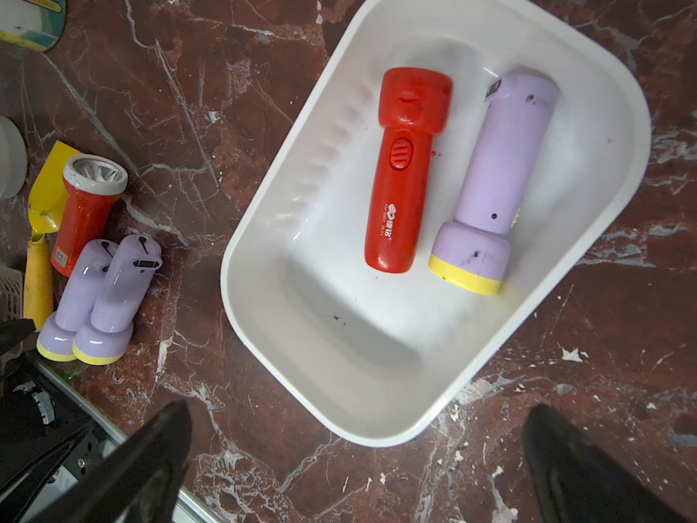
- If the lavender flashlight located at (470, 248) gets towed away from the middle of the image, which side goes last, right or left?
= left
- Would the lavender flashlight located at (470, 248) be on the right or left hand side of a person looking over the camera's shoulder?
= right
